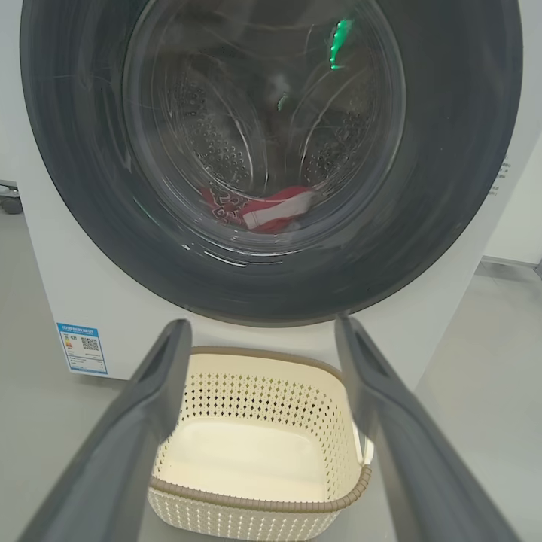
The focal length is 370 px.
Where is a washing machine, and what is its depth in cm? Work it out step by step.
Position in the image: (272, 145)
Edge pixels: (21, 193), (507, 193)
Apparent span = 507 - 21 = 486 px
Real span: about 48.5 cm
Depth = focal length * real span / apparent span = 370 * 48.5 / 486 = 36.9 cm
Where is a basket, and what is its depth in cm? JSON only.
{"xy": [261, 469], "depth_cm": 47.4}
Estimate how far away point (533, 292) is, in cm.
90.3
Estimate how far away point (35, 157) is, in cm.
36.5
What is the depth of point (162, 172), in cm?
36.4
